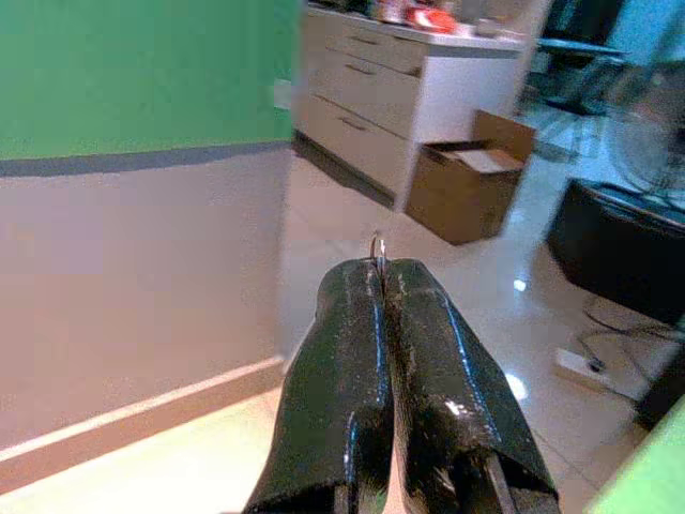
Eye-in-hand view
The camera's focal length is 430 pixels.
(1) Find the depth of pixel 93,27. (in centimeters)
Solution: I'd estimate 50.1 cm.
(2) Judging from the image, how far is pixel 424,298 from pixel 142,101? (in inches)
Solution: ~23.7 in
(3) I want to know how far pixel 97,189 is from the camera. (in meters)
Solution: About 0.603 m from the camera.
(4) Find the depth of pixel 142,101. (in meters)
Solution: Close to 0.567 m.
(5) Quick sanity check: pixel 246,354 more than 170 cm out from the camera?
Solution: No
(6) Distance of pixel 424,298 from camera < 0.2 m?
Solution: Yes
